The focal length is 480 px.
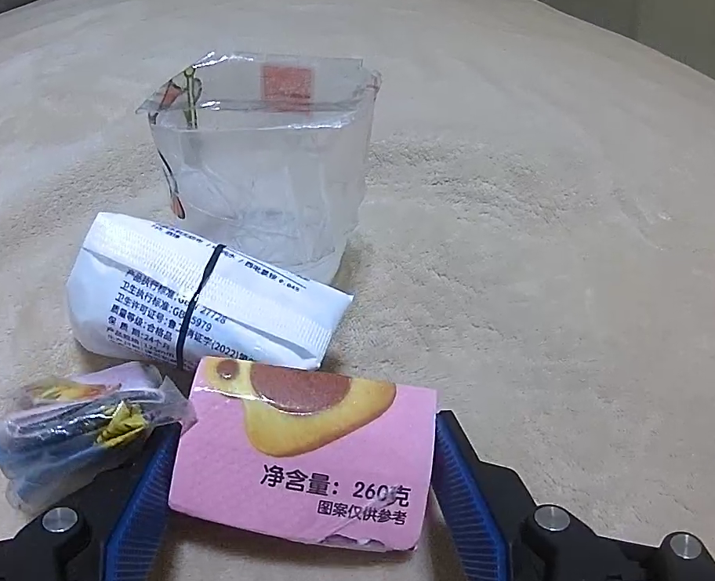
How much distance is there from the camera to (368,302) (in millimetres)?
171

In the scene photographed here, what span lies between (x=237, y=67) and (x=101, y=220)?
0.241 ft

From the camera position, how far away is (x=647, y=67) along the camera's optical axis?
52.1cm

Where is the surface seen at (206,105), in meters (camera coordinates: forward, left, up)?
(0.132, 0.044, 0.056)

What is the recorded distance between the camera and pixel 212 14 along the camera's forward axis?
0.468 m

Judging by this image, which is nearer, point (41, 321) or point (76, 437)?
point (76, 437)

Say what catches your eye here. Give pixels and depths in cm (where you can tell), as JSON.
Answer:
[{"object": "black band", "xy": [190, 306]}, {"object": "pink snack wrapper", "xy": [307, 454], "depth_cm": 10.2}, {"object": "clear plastic cup", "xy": [268, 168]}, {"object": "small crumpled clear wrapper", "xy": [80, 434]}]

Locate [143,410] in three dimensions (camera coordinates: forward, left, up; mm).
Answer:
(99, 48, -27)

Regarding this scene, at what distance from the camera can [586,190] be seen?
0.242 meters

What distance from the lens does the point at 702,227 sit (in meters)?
0.237

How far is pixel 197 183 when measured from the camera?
0.424ft

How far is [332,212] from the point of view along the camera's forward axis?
0.476ft

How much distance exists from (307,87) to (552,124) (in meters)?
0.220

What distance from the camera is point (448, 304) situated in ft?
0.569

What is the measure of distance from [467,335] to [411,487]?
0.238 feet

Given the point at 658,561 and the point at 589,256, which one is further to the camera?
the point at 589,256

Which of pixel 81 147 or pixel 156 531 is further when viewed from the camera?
pixel 81 147

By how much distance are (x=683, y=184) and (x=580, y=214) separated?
0.131 m
